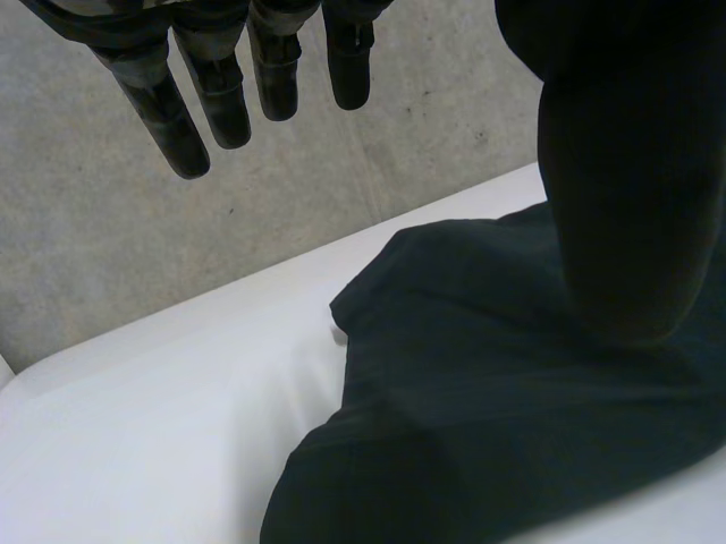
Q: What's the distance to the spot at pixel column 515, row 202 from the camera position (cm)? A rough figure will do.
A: 59
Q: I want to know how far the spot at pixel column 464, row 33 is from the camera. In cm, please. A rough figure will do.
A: 68
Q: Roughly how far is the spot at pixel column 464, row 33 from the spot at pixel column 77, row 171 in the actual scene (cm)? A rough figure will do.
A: 59
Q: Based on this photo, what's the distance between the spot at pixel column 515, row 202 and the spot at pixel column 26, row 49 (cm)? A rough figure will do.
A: 63
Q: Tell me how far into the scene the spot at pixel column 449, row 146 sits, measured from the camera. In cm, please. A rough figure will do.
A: 72
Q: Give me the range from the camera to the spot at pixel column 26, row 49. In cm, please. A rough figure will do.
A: 53
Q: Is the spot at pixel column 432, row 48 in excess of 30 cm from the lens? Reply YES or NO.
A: YES.
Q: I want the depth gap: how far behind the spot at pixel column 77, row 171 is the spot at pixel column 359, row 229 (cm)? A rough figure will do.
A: 13
